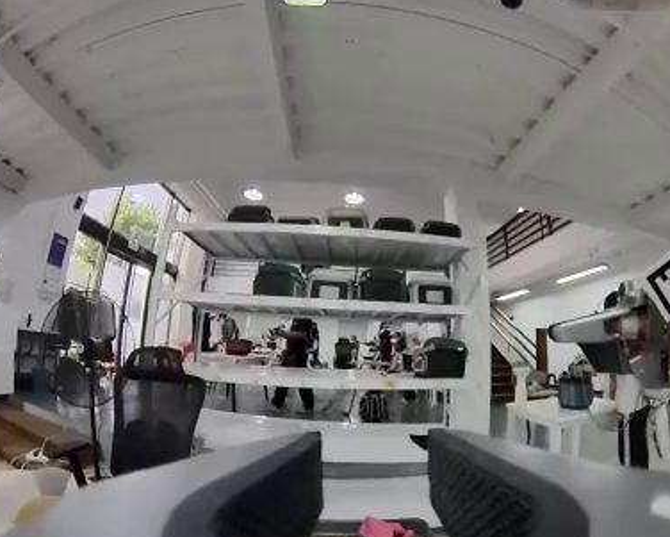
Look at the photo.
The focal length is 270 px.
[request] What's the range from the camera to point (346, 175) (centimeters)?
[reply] ~231.7 centimeters
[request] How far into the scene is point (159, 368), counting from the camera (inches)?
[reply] ~48.2 inches
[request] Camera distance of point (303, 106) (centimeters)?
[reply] ~192.0 centimeters
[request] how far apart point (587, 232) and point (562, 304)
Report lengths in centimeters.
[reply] ~211.1 centimeters
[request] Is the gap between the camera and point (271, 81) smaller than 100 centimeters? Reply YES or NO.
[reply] NO
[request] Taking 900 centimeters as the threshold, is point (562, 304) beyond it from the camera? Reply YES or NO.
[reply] NO
